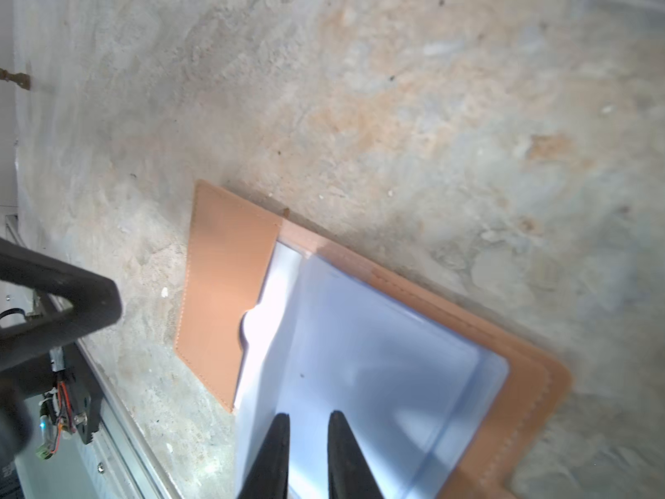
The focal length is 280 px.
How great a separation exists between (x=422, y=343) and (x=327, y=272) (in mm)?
41

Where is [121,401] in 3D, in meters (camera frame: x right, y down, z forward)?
(-0.195, 0.130, 0.230)

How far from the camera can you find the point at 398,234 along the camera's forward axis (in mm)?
100

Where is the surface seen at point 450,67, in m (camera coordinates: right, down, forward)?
(0.034, -0.050, 0.091)

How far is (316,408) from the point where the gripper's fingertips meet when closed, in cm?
2.4

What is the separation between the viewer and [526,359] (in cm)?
8.2

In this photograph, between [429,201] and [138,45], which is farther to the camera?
[138,45]

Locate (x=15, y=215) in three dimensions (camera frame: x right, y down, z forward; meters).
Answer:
(-0.531, -0.056, 0.418)

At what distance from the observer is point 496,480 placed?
0.086 meters

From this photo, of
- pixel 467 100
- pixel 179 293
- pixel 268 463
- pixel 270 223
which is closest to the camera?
pixel 268 463

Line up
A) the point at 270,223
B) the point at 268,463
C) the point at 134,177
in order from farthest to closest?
1. the point at 134,177
2. the point at 270,223
3. the point at 268,463

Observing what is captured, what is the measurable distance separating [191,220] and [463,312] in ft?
0.474

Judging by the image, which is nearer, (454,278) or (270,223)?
(454,278)

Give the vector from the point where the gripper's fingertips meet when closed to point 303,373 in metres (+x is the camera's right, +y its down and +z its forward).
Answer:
(-0.002, -0.007, 0.026)

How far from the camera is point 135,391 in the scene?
0.212m

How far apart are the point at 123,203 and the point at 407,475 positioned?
243mm

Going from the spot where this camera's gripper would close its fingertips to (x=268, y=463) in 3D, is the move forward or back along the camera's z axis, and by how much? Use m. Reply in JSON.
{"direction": "back", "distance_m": 0.024}

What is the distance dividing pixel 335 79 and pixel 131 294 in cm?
20.9

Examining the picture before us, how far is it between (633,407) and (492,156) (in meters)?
0.067

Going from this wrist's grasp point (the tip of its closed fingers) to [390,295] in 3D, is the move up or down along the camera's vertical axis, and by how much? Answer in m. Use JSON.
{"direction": "up", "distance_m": 0.041}

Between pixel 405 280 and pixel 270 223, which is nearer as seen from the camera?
pixel 405 280

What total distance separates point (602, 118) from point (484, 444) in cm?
8.7

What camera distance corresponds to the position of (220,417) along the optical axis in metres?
0.155

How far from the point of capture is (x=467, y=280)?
9.0 cm

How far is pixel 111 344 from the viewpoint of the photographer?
0.766 feet

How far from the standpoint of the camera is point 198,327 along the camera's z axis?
156 mm

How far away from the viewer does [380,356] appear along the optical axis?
100 mm
